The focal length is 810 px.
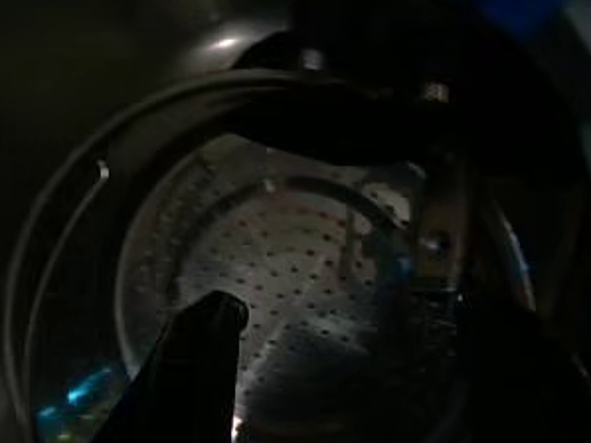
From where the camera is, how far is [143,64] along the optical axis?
1.825ft

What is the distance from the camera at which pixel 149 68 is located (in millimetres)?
561

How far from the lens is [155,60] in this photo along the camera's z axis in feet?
1.857

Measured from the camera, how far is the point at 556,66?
0.428 ft

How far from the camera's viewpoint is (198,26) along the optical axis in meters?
0.584

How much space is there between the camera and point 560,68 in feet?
0.429
